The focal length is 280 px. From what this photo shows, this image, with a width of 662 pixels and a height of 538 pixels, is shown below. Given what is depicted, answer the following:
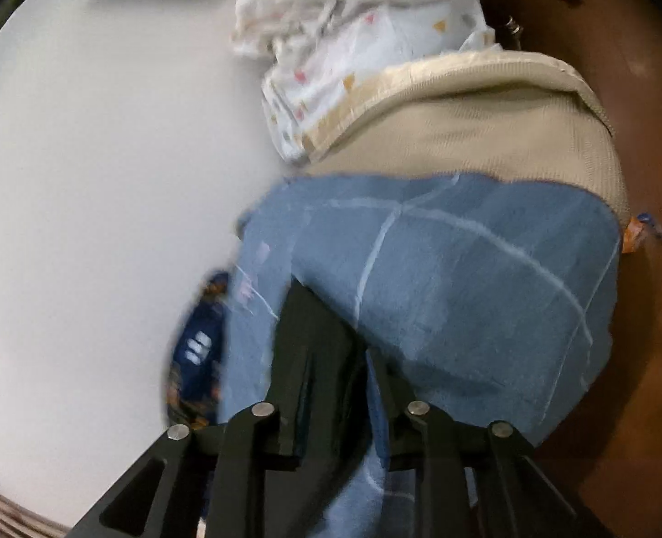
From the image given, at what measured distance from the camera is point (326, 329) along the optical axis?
6.50 inches

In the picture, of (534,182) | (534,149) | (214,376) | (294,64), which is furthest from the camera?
(214,376)

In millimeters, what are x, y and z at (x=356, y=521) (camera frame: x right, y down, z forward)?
(13, 131, 102)

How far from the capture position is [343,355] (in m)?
0.143

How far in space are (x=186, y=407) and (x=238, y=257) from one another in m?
0.384

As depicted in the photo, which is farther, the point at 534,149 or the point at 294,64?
the point at 294,64

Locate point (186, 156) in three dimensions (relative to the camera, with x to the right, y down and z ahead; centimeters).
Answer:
(-37.6, -29.7, 62.2)

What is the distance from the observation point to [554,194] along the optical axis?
0.099 metres

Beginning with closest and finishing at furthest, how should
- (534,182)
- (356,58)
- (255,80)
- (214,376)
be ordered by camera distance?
(534,182) < (356,58) < (214,376) < (255,80)

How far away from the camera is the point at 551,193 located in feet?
0.330

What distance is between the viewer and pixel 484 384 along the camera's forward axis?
0.090 m

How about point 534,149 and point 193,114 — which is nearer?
point 534,149

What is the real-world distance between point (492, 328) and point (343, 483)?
107mm

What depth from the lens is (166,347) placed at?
2.168 ft

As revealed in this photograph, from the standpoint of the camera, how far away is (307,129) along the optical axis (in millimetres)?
483

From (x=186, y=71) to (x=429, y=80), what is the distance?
2.305 ft

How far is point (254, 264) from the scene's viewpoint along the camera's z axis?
40.5 cm

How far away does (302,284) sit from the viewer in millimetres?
221

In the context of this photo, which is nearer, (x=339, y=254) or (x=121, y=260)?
(x=339, y=254)

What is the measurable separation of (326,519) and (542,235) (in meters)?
0.193

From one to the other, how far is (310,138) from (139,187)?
47.2 centimetres

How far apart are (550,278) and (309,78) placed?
55.5 cm

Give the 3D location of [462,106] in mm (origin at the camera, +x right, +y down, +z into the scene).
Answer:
(130, -164, 224)
